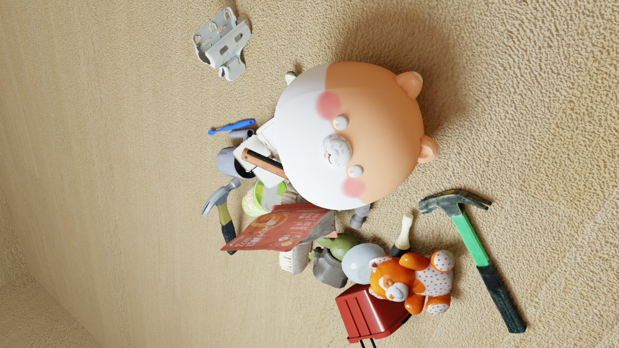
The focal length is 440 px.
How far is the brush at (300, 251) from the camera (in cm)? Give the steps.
Opposite edges: (295, 189), (292, 274)
Physical size across the view ≈ 21.3 cm
Size in the image = sqrt((295 - 292)^2 + (274 - 189)^2) = 85 px
Distance = focal length * physical size / size in the image = 440 * 21.3 / 85 = 110.3 cm
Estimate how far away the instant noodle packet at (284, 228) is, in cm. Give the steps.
Opposite edges: (221, 250), (333, 211)
Physical size across the view ≈ 24.8 cm
Size in the image = sqrt((333 - 221)^2 + (250 - 211)^2) = 119 px
Distance = focal length * physical size / size in the image = 440 * 24.8 / 119 = 91.7 cm
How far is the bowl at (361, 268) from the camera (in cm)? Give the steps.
Opposite edges: (371, 242), (351, 280)
Physical size across the view ≈ 9.6 cm
Size in the image = sqrt((371 - 351)^2 + (280 - 242)^2) = 43 px
Distance = focal length * physical size / size in the image = 440 * 9.6 / 43 = 98.2 cm
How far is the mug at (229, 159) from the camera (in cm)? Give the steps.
Opposite edges: (235, 130), (235, 178)
Physical size across the view ≈ 12.2 cm
Size in the image = 178 - 130 = 48 px
Distance = focal length * physical size / size in the image = 440 * 12.2 / 48 = 111.8 cm
